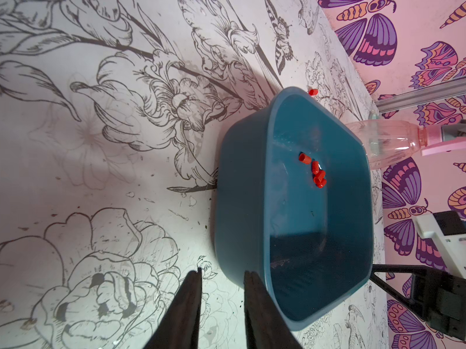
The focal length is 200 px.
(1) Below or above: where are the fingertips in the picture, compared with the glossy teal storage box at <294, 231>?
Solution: below
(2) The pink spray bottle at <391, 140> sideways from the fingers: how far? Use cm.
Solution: right 25.9
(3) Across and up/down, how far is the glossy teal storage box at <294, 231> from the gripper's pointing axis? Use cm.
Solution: right 9.1 and down 9.0
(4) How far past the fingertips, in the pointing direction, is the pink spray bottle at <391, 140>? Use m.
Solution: 0.226
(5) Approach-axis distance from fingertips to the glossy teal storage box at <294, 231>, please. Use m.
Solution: 0.128
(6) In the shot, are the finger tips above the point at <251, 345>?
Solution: yes
